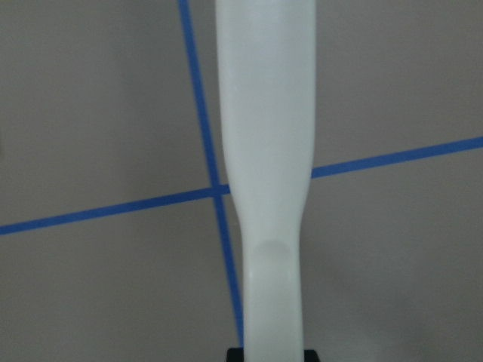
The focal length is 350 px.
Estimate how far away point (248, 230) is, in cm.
11.6
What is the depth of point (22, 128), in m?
0.357
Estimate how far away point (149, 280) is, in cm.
36.8
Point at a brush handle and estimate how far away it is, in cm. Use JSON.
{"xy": [266, 35], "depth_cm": 10.7}
